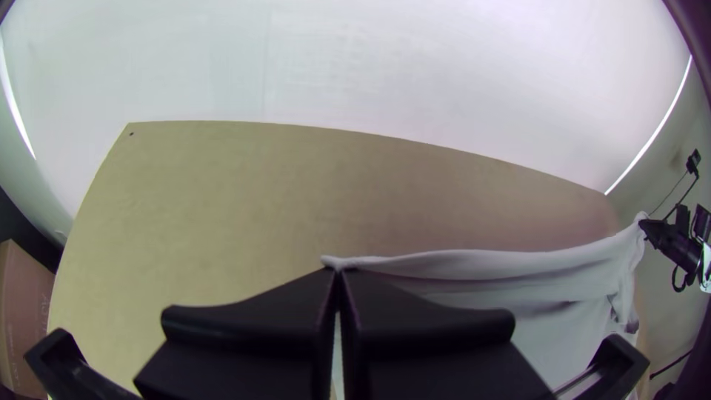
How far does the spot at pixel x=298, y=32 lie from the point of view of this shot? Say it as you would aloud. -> Twenty-three centimetres
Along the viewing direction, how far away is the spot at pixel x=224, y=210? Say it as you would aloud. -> Twenty-two centimetres
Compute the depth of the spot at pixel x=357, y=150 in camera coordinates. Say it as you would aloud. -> Thirty centimetres
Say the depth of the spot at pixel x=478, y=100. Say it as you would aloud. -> Thirty-one centimetres
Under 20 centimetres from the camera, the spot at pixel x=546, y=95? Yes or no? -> No
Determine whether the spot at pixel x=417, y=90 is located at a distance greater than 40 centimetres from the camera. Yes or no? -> No
